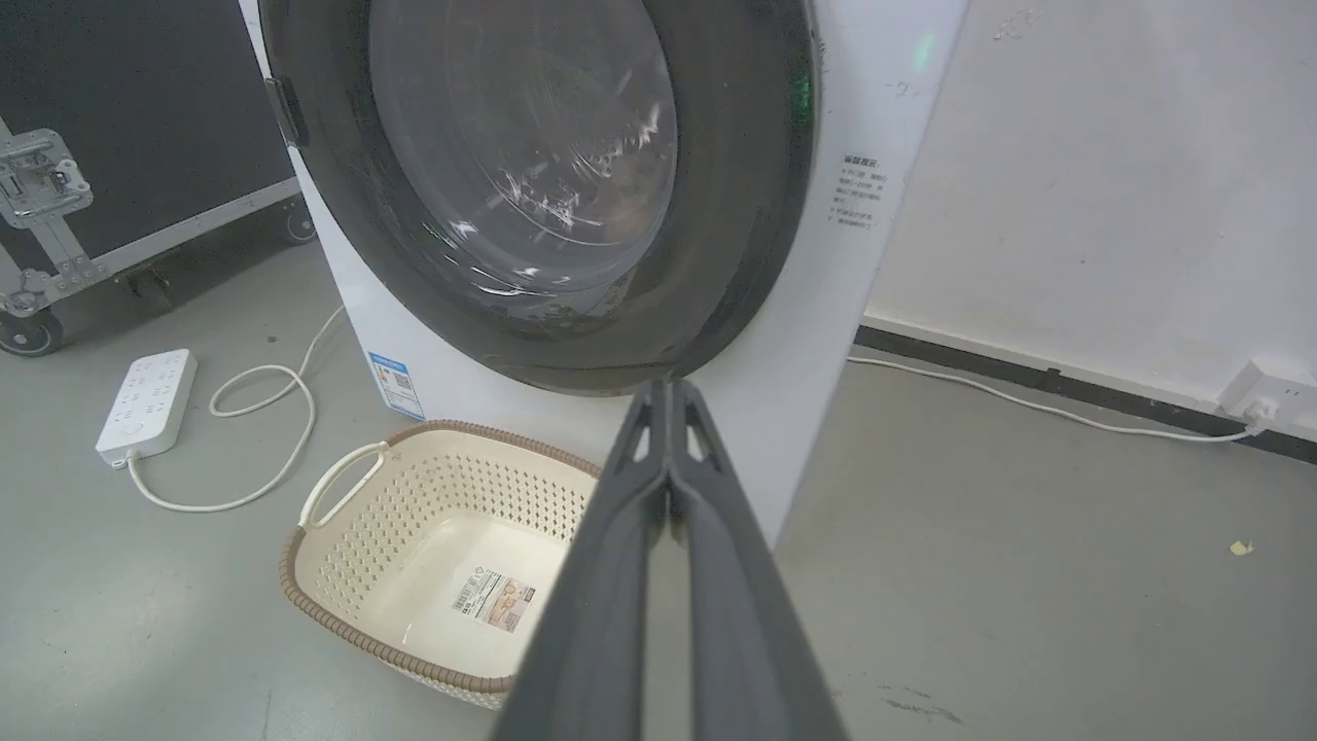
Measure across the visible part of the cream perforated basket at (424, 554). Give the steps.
Real size ≈ 25.2 cm
Edges: (380, 659), (478, 426)
Size in pixels = √((478 - 380)² + (659 - 426)²) = 253 px
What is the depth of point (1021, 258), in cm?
79.5
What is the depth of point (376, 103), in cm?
45.2
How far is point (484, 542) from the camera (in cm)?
62.9
